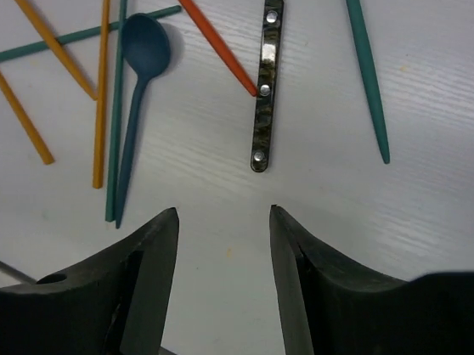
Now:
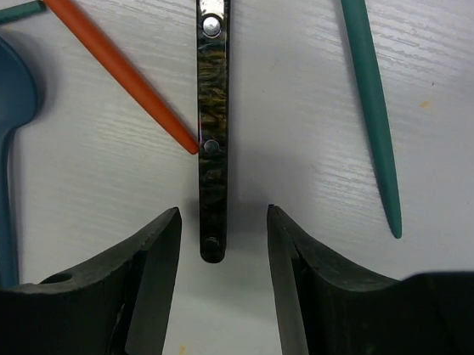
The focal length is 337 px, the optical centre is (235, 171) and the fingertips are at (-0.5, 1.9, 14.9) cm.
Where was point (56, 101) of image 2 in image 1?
[178, 63]
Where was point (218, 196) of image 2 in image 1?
[266, 123]
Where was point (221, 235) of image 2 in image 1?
[266, 151]
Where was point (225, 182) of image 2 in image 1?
[271, 114]
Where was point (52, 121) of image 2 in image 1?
[173, 75]
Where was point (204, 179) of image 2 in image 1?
[258, 111]
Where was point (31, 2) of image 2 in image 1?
[175, 6]
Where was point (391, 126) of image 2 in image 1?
[379, 84]
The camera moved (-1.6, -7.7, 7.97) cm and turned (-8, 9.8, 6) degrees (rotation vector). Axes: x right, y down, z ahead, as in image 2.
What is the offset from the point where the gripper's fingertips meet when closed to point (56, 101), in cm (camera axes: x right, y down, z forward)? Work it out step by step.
Same point in image 1: (178, 63)
Lens distortion: small
With the camera's turn undone = (178, 63) rotated by (8, -9.8, -6) degrees = (96, 12)
Disparity in y = 12 − 101 = -89 px
Pixels from centre = 12 − 171 = -159 px
Depth = (focal length × move down − pixels from centre × move ahead) ÷ disparity = (337 × (-7.7) − (-159) × 7.97) ÷ (-89) = (-2594.9 − (-1267.23)) ÷ (-89) = -1327.67 ÷ (-89) = 14.9 cm
Right of the camera = (x − centre x) × depth ÷ focal length = (56 − 235) × 14.9 ÷ 337 = -7.9 cm
Down from the camera = (y − centre y) × depth ÷ focal length = (101 − 171) × 14.9 ÷ 337 = -3.1 cm
Offset = (right, down, depth) − fingertips = (-7.9, -3.1, 14.9) − (-0.5, 1.9, 14.9) = (-7.4, -5.0, 0.0) cm
If I closed now, would that point be between the fingertips? no
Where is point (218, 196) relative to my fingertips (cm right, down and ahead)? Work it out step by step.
Same point in image 1: (266, 123)
Lens distortion: small
With the camera's turn undone = (266, 123) rotated by (8, -9.8, -6) degrees = (200, 74)
Disparity in y = 74 − 196 = -122 px
Pixels from centre = 74 − 171 = -97 px
Depth = (focal length × move down − pixels from centre × move ahead) ÷ disparity = (337 × (-7.7) − (-97) × 7.97) ÷ (-122) = (-2594.9 − (-773.09)) ÷ (-122) = -1821.81 ÷ (-122) = 14.9 cm
Right of the camera = (x − centre x) × depth ÷ focal length = (218 − 235) × 14.9 ÷ 337 = -0.8 cm
Down from the camera = (y − centre y) × depth ÷ focal length = (196 − 171) × 14.9 ÷ 337 = 1.1 cm
Offset = (right, down, depth) − fingertips = (-0.8, 1.1, 14.9) − (-0.5, 1.9, 14.9) = (-0.3, -0.8, 0.0) cm
If I closed now, would that point be between the fingertips? maybe
